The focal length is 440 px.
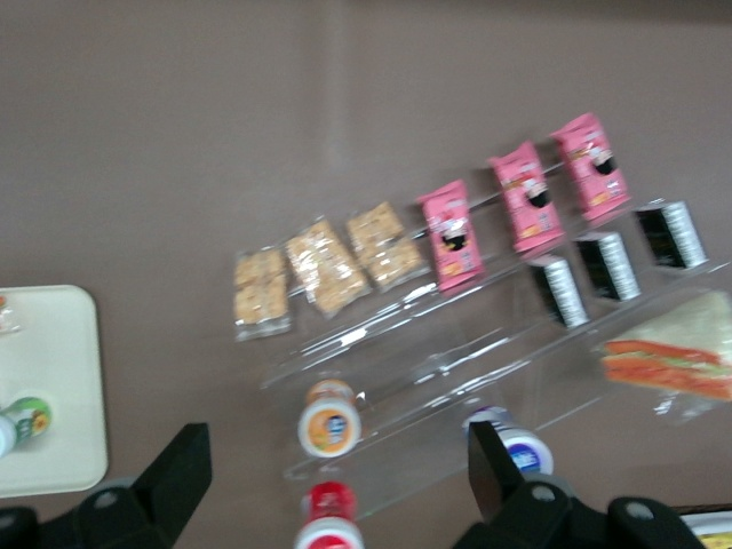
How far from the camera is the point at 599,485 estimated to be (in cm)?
62.9

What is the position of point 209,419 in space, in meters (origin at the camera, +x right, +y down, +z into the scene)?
(-0.215, 0.192, 0.585)

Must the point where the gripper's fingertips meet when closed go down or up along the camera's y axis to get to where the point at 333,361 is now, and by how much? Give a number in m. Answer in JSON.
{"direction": "down", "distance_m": 0.063}

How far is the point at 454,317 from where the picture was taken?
601 mm

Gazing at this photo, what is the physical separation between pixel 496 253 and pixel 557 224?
9.0 centimetres

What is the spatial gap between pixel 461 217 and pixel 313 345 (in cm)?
25.4

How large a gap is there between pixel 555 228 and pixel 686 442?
1.290 ft

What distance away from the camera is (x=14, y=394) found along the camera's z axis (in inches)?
22.15

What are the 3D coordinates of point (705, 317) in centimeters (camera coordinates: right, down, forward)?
(31.9, 4.0, 41.7)

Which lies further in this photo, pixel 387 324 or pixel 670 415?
pixel 670 415

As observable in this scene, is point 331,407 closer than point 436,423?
Yes

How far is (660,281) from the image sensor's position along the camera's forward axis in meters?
0.502

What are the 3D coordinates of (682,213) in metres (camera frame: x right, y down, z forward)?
(0.332, -0.066, 0.466)

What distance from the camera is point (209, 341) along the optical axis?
580 millimetres

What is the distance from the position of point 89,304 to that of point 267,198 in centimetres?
26.6

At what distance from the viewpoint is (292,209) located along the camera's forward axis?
580 millimetres

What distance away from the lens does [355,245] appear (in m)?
0.560

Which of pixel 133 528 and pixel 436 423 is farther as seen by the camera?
pixel 436 423

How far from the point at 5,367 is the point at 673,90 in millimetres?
969

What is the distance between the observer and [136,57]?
557 millimetres

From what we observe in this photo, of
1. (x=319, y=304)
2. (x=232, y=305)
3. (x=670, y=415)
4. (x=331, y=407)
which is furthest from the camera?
(x=670, y=415)

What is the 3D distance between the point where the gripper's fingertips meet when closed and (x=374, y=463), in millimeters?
490

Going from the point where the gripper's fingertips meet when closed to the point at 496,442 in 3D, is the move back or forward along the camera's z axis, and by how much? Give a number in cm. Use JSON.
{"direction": "back", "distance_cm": 3.3}

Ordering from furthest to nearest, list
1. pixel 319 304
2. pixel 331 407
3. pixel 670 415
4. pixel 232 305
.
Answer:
pixel 670 415
pixel 232 305
pixel 319 304
pixel 331 407

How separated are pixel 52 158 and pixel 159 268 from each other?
19.2 cm

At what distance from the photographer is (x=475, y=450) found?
128 mm

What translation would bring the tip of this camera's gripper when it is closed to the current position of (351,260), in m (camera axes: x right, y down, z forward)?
(-0.014, -0.072, 0.397)
